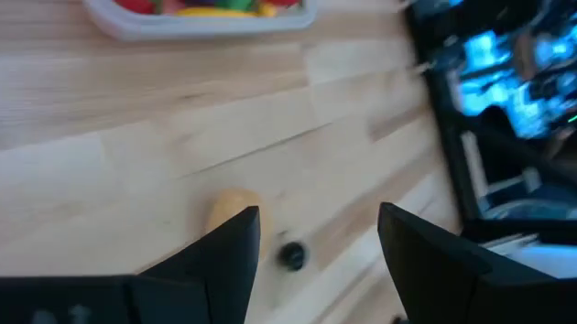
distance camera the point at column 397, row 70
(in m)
Roughly 0.453 metres
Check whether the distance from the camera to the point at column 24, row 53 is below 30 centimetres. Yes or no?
Yes
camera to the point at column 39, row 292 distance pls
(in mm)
Roughly 35 millimetres
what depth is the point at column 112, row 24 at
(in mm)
Roughly 146 millimetres
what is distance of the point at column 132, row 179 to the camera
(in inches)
Roughly 7.4 inches
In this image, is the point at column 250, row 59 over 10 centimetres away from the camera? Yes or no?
Yes
